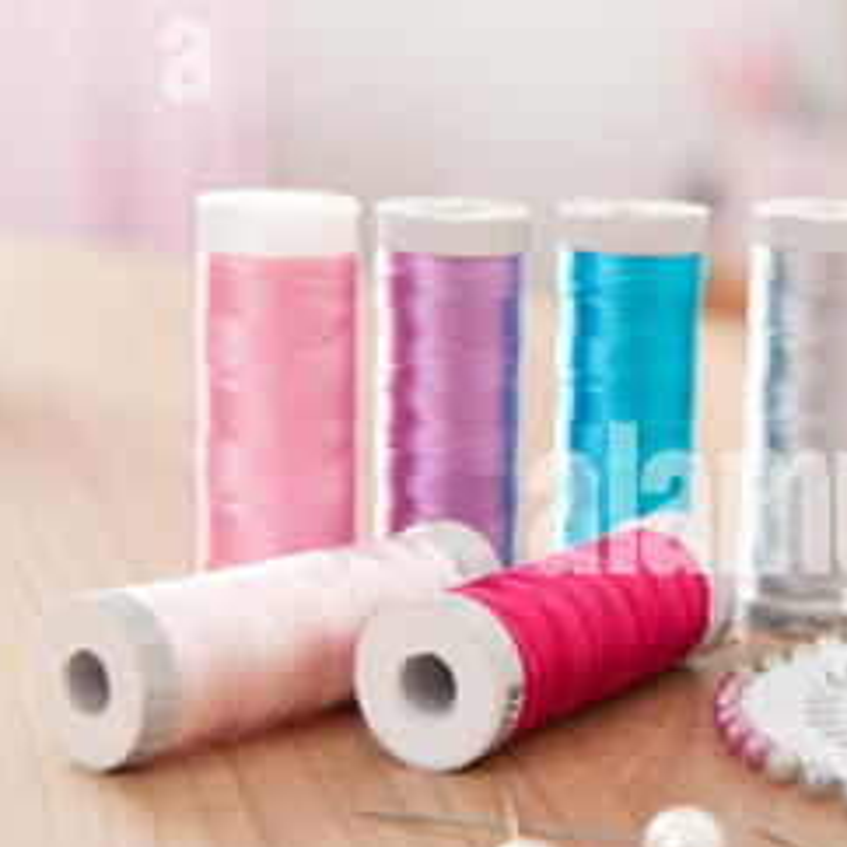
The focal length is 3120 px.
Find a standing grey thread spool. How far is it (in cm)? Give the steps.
Position in the image: (817, 411)
Endpoints: (806, 631), (827, 201)
Size in pixels = sqrt((827 - 806)**2 + (631 - 201)**2) = 431 px
Physical size ~ 6.1 cm
Distance = focal length * physical size / size in pixels = 3120 * 6.1 / 431 = 44.2 cm
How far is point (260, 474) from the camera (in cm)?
42.4
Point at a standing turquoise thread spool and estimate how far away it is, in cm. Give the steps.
Position in the image: (628, 358)
Endpoints: (614, 526), (638, 201)
Size in pixels = sqrt((638 - 614)**2 + (526 - 201)**2) = 326 px
Physical size ~ 4.6 cm
Distance = focal length * physical size / size in pixels = 3120 * 4.6 / 326 = 44.0 cm
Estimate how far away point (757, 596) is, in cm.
45.0
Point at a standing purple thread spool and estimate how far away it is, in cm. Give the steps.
Position in the image: (449, 362)
Endpoints: (449, 201), (449, 516)
Size in pixels = 516 - 201 = 315 px
Physical size ~ 4.4 cm
Distance = focal length * physical size / size in pixels = 3120 * 4.4 / 315 = 43.6 cm
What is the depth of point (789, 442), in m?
0.442
